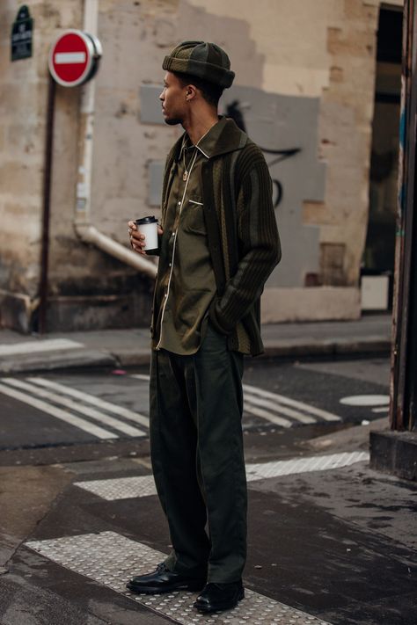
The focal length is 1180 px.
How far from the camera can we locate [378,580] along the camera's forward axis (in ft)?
16.3

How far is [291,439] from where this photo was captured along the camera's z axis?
8.59 meters

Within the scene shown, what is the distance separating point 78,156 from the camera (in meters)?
13.0

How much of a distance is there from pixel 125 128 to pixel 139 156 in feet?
1.20

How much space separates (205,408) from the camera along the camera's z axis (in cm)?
446

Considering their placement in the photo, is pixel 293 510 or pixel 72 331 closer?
pixel 293 510

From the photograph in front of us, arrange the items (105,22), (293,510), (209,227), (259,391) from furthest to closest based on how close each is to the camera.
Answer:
(105,22)
(259,391)
(293,510)
(209,227)

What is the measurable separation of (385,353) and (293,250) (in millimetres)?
1953

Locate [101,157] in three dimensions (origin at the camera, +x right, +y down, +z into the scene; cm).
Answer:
(-118, -170, 1304)

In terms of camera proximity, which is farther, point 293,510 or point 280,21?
point 280,21

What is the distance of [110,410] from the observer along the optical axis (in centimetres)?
923

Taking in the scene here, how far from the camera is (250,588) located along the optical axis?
4828 millimetres

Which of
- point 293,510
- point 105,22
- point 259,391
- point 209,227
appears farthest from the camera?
point 105,22

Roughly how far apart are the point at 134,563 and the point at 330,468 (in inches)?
86.4

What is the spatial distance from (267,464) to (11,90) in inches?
293

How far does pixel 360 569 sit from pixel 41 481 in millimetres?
2400

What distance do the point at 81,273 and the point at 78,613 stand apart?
883 centimetres

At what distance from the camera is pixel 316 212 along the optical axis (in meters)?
14.8

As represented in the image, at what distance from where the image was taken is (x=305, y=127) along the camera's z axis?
1452 cm

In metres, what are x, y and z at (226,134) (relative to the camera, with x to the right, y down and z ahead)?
(0.07, -0.68, 4.51)

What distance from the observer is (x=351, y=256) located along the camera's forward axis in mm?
15117

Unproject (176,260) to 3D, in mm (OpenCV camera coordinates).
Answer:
(-123, -199, 4547)

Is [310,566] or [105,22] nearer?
[310,566]
